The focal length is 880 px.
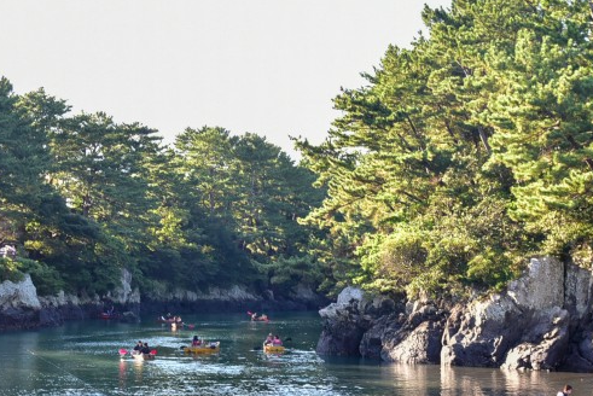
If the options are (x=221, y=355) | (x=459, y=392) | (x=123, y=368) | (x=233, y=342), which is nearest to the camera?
(x=459, y=392)

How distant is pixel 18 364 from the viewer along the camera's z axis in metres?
57.0

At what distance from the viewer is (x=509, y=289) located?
5557 centimetres

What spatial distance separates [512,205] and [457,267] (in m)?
6.40

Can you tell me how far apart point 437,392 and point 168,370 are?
18535 mm

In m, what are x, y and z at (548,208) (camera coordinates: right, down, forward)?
(13.93, 0.65, 51.02)

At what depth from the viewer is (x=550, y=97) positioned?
4789 centimetres

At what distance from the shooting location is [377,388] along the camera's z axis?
158ft

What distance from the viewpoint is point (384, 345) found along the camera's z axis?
64826 millimetres

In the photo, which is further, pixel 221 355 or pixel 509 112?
pixel 221 355

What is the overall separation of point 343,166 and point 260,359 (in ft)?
55.3

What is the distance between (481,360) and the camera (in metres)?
56.9

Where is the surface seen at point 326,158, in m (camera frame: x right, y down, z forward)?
(2.31, -3.04, 70.94)

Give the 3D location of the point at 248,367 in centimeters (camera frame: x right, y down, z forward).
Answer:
(-318, 1124, 5793)

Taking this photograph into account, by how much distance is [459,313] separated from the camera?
2356 inches

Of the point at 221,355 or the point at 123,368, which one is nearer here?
the point at 123,368

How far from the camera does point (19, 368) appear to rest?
178ft

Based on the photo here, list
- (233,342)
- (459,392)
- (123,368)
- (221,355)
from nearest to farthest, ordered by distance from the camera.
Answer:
(459,392) → (123,368) → (221,355) → (233,342)

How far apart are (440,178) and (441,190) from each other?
1.46 meters

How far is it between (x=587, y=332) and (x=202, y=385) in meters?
23.3

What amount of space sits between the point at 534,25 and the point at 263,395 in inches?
1096

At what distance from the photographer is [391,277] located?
63.6 m

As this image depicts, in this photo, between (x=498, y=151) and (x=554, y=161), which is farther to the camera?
(x=498, y=151)
